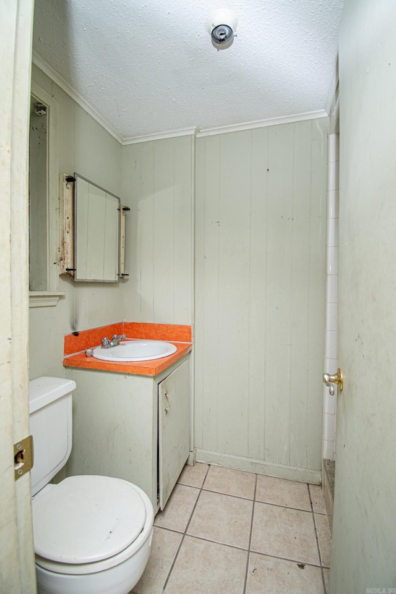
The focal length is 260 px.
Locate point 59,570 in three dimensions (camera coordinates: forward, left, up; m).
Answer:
(0.77, 0.42, -0.82)

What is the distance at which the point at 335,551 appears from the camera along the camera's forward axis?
2.72 ft

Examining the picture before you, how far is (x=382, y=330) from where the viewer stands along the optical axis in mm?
506

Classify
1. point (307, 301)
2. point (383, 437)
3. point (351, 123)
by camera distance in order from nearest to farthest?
1. point (383, 437)
2. point (351, 123)
3. point (307, 301)

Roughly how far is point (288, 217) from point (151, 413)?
145cm

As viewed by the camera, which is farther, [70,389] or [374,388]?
[70,389]

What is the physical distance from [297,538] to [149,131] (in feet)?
8.70

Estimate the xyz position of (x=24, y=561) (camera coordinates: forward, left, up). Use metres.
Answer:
(0.48, 0.33, -0.50)

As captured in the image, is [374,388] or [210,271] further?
[210,271]

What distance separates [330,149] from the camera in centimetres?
157

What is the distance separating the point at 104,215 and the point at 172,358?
106cm

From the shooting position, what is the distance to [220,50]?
121 cm

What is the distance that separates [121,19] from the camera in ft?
3.52

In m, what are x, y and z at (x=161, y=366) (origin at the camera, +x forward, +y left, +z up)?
(1.37, 0.19, -0.37)

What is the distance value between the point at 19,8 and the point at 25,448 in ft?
2.60

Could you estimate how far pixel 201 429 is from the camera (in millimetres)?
1881

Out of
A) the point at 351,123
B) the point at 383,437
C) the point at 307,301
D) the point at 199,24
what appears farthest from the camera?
the point at 307,301

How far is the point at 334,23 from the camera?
1.08 meters

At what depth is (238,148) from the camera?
178cm

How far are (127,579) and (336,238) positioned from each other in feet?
5.92

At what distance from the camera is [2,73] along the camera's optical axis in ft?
1.40

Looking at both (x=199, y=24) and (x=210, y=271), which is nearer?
(x=199, y=24)

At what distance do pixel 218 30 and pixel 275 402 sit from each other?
78.5 inches
